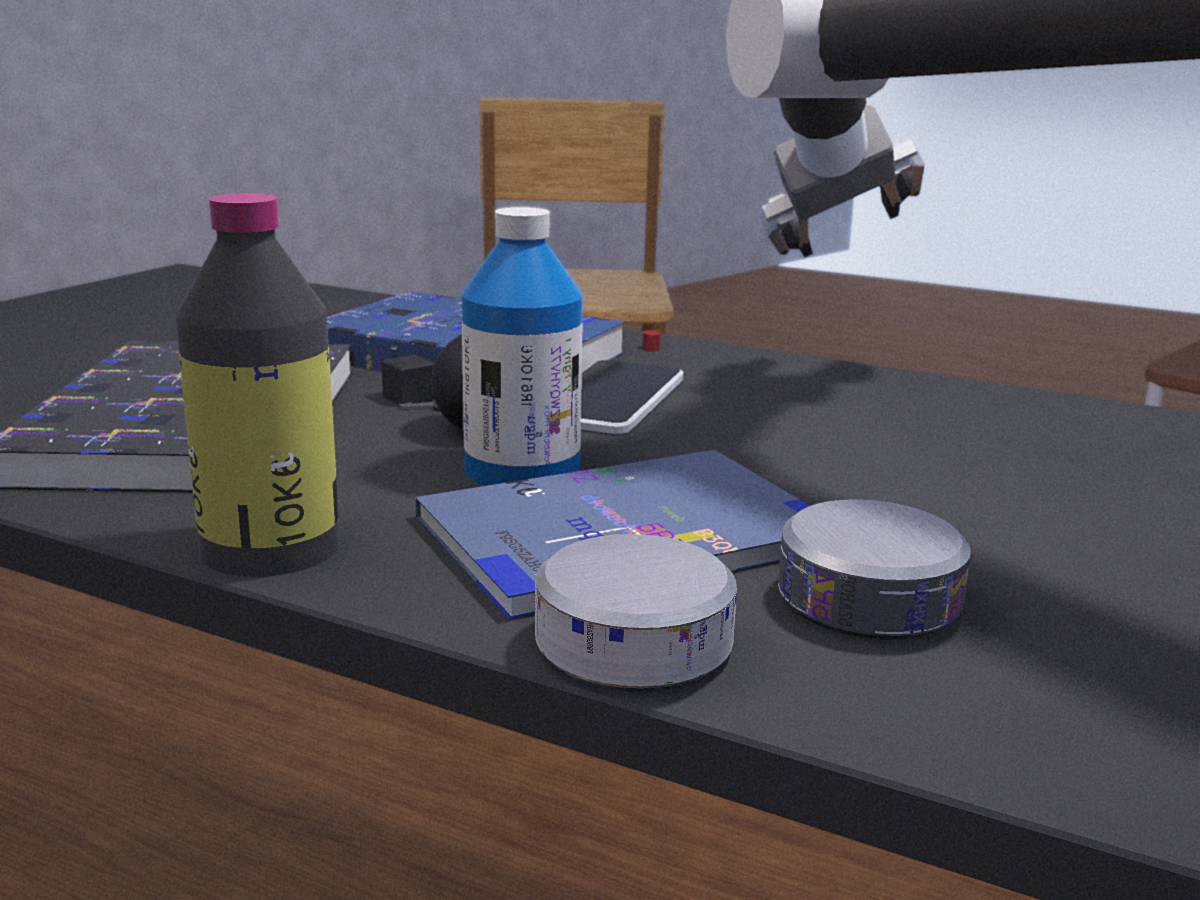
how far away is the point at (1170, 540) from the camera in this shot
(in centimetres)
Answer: 63.4 cm
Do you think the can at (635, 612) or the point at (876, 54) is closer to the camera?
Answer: the can at (635, 612)
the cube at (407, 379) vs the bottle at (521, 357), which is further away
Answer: the cube
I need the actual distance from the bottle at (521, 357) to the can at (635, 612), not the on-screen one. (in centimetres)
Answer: 22.5 cm
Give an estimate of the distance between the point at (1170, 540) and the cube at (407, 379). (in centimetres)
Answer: 48.1 cm
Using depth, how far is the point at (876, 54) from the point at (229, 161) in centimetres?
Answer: 305.2 cm
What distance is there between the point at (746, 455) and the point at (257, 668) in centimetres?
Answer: 144.2 cm
